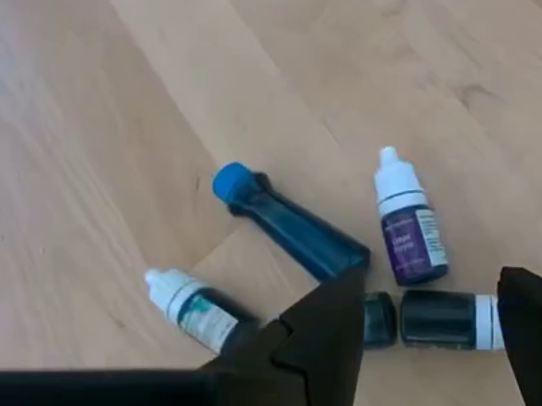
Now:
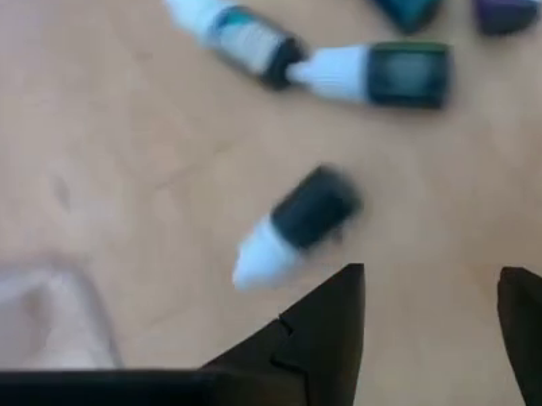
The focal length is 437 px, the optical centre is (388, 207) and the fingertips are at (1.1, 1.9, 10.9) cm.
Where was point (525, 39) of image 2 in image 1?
[441, 284]
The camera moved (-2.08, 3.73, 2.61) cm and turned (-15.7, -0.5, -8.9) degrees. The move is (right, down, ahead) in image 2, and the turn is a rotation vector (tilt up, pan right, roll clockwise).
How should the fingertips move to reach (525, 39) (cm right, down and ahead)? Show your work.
Match in image 1: (441, 284)
Lens distortion: small
Corrected for the turn = (441, 284) rotated by (15.7, 0.5, 8.9) degrees = (441, 171)
Shift in y = 171 - 39 = 132 px
Pixels from centre = 171 - 207 = -36 px
Depth = (focal length × move down - pixels from centre × move ahead) / shift = (437 × 3.73 - (-36) × 2.61) / 132 = (1630.01 - (-93.96)) / 132 = 1723.97 / 132 = 13.1 cm
Right of the camera = (x - centre x) × depth / focal length = (525 - 388) × 13.1 / 437 = 4.1 cm
Down from the camera = (y - centre y) × depth / focal length = (39 - 207) × 13.1 / 437 = -5.0 cm
Offset = (right, down, depth) - fingertips = (4.1, -5.0, 13.1) - (1.1, 1.9, 10.9) = (3.0, -6.9, 2.2) cm
Would the fingertips close on that exact spot? no
